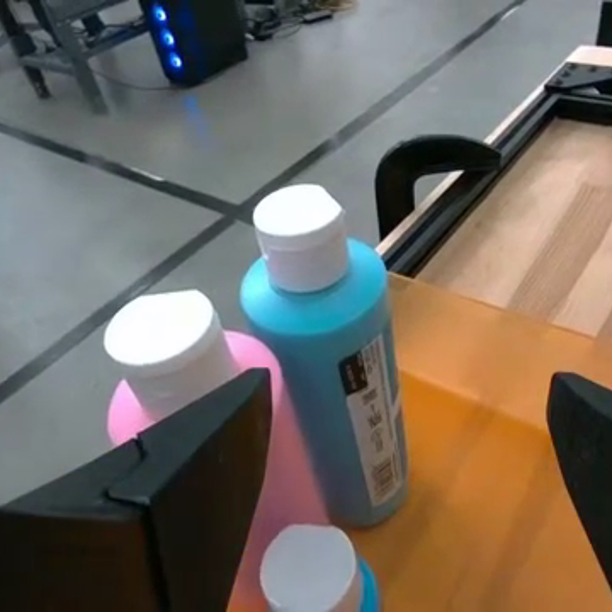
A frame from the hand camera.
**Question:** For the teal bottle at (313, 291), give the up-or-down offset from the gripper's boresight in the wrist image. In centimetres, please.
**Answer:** 0.3 cm up

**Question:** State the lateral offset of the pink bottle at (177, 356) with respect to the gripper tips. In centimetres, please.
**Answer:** 5.3 cm left

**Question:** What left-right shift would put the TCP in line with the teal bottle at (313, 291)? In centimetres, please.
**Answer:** 2.6 cm left

